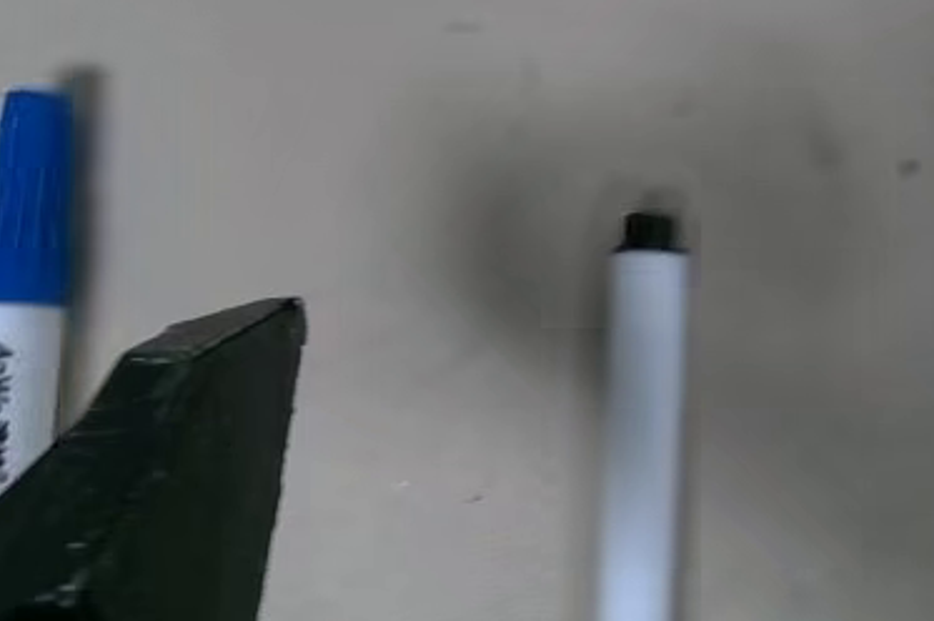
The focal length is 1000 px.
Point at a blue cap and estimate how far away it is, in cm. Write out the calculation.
Location: (21, 264)
Opposite edges: (18, 301), (26, 90)
Size in the image = sqrt((26 - 18)^2 + (301 - 90)^2) = 211 px
Actual size: about 3.1 cm
Depth = focal length * actual size / size in the image = 1000 * 3.1 / 211 = 14.7 cm
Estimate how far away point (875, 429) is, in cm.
12.9
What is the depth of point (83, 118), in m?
0.16
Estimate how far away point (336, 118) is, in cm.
14.9
